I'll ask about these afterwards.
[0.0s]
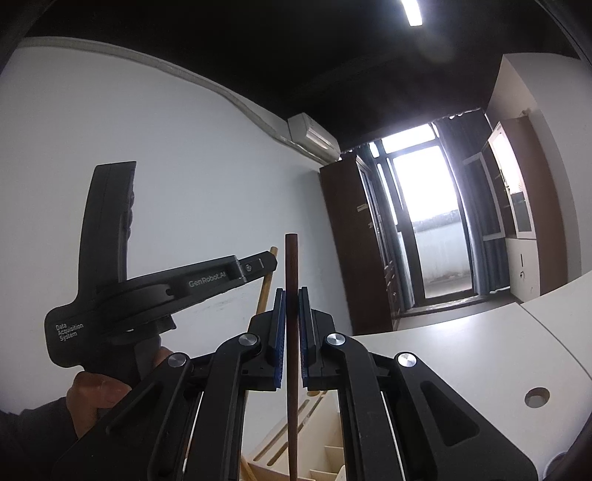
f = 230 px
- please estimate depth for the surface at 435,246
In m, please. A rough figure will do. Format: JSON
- {"estimate_m": 2.5}
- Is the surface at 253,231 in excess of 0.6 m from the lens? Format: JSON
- {"estimate": true}
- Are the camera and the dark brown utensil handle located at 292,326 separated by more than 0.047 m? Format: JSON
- {"estimate": true}
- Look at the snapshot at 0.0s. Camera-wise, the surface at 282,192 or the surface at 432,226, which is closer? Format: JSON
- {"estimate": "surface at 282,192"}
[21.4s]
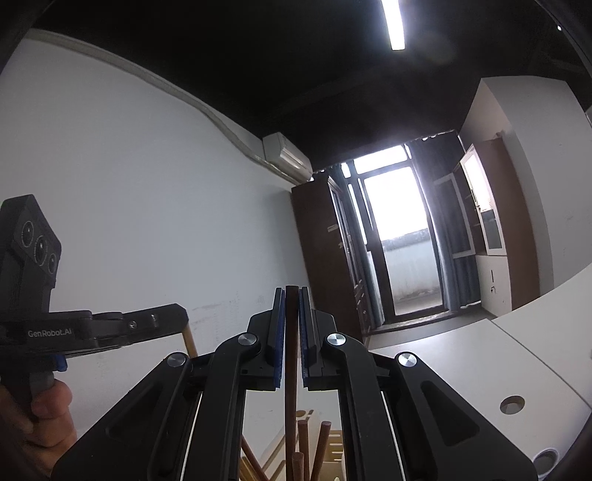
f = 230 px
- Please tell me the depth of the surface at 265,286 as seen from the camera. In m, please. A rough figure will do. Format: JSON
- {"estimate_m": 1.5}
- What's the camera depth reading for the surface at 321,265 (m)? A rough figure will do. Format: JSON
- {"estimate_m": 2.1}
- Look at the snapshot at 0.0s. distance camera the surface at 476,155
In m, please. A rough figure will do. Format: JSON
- {"estimate_m": 1.8}
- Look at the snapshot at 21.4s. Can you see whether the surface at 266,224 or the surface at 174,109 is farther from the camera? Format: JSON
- {"estimate": "surface at 266,224"}
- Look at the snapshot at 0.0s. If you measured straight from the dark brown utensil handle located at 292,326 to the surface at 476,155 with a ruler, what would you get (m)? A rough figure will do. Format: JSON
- {"estimate_m": 2.8}
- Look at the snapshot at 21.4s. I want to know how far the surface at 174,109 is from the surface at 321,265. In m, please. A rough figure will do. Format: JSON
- {"estimate_m": 1.7}
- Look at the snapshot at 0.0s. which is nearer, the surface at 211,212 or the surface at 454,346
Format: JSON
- {"estimate": "surface at 454,346"}
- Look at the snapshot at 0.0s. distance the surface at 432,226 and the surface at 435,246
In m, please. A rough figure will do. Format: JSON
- {"estimate_m": 0.3}
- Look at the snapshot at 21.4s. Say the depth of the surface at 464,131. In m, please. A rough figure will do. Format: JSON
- {"estimate_m": 1.9}
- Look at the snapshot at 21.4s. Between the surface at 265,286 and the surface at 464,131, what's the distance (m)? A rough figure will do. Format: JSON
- {"estimate_m": 2.7}
